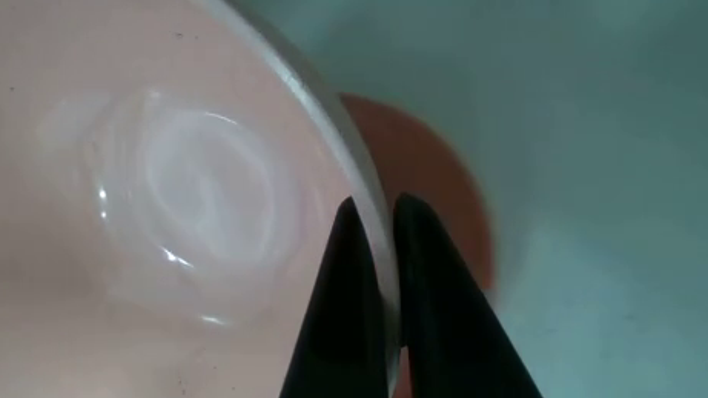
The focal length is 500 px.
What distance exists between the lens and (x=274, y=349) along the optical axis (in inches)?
5.96

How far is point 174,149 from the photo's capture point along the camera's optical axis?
0.509ft

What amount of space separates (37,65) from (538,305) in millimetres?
168

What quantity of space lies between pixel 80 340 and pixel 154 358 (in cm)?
2.5

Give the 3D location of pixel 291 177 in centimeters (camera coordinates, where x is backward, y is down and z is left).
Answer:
(-14.6, -0.6, 1.8)

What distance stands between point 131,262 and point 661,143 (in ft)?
0.601

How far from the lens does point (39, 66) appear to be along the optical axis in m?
0.145

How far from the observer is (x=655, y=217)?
0.521 feet

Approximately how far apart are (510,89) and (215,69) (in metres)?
0.116

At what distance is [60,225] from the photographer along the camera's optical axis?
161 millimetres

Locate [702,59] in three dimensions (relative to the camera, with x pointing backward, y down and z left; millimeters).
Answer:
(-185, -51, -128)

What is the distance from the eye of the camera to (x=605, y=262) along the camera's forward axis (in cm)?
15.7

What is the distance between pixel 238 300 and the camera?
0.525 feet

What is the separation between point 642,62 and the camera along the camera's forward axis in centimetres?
19.1

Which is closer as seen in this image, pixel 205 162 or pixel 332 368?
pixel 332 368

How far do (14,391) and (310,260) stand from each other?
9.8 cm

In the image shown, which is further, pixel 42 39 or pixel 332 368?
pixel 42 39

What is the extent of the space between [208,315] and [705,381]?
0.152m

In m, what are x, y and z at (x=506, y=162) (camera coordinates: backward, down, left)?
(-0.185, -0.013, -0.056)

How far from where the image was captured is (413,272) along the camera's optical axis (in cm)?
9.2
